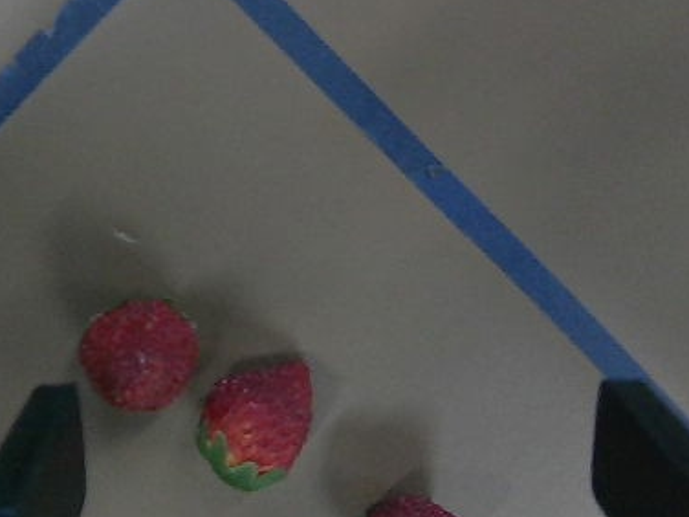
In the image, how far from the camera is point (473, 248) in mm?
255

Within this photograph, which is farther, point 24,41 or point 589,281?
point 589,281

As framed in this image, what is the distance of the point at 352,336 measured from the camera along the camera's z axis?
25.8 centimetres

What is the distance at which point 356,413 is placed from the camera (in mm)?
267

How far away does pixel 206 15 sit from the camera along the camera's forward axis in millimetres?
222

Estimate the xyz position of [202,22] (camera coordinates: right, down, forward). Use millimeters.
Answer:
(-38, -63, 223)

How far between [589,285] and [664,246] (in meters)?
0.025

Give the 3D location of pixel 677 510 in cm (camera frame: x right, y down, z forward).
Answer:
(4.4, 3.4, 12.1)

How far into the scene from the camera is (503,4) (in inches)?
9.19

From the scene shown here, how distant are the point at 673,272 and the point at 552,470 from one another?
0.073 metres

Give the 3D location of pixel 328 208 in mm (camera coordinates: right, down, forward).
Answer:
(-5, -14, 245)

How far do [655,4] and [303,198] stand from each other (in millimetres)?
111

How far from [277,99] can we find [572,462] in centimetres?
15.0

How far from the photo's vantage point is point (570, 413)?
27.8cm

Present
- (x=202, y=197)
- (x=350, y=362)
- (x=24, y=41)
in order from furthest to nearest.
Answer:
(x=350, y=362) > (x=202, y=197) > (x=24, y=41)

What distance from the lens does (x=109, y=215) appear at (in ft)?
0.772

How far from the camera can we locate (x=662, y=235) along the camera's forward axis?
0.263m

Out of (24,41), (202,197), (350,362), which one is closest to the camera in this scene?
(24,41)

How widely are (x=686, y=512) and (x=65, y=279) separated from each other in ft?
0.575

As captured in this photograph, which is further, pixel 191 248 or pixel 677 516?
pixel 191 248

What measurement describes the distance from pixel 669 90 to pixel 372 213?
0.297 feet

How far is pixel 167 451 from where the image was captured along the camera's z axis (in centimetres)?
26.2

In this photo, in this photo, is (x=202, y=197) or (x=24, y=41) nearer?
(x=24, y=41)
